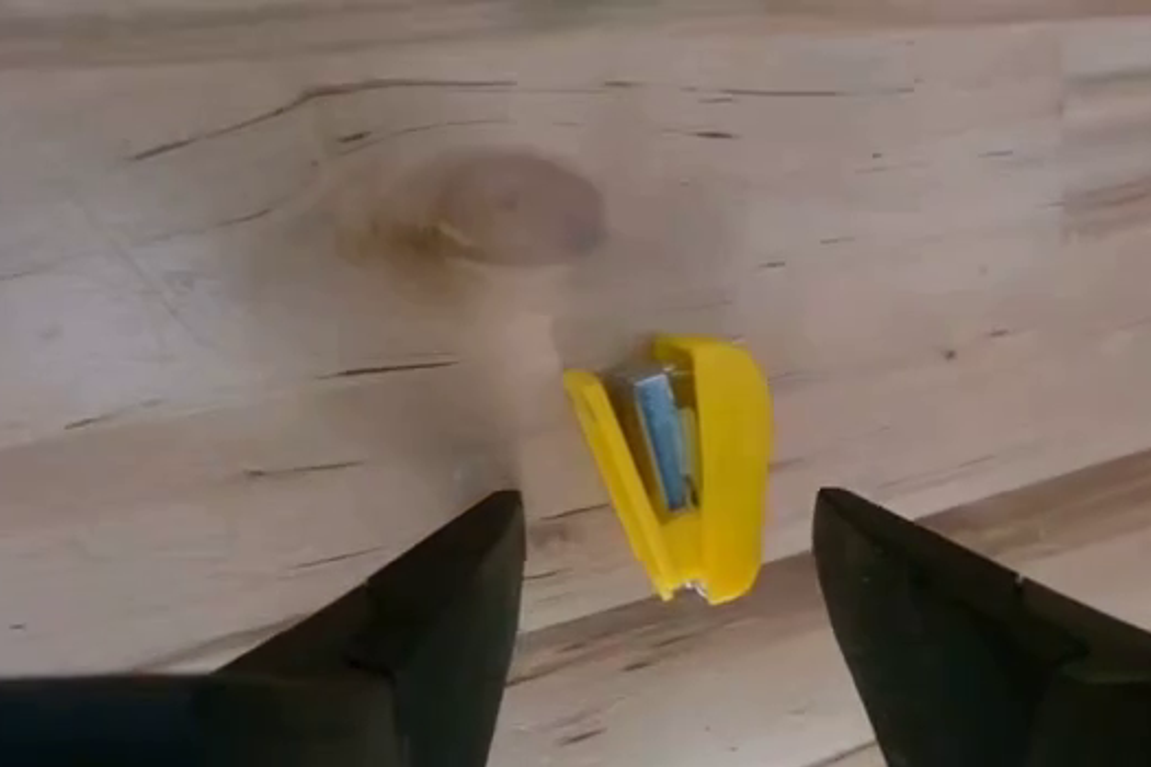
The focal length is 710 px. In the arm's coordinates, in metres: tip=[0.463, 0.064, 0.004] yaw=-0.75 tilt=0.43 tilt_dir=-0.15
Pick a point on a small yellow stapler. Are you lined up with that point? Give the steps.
Small yellow stapler: pixel (676, 465)
Where the gripper would land: (679, 514)
Error right in the image ≈ -0.002 m
Error up in the image ≈ 0.008 m
Image right, in the arm's axes = (cos(yaw), sin(yaw)) = (cos(-0.75), sin(-0.75)) = (0.732, -0.682)
Image up, in the arm's axes = (-sin(yaw), cos(yaw)) = (0.682, 0.732)
Move = error right × image right + error up × image up = -0.002 × (0.732, -0.682) + 0.008 × (0.682, 0.732) = (0.004, 0.007) m
Goal = tip + move = (0.463, 0.064) + (0.004, 0.007) = (0.467, 0.071) m
Length of the move = √(0.004² + 0.007²) = 0.008 m
Lined up (within 0.02 m)? 0.008 < 0.02, so yes
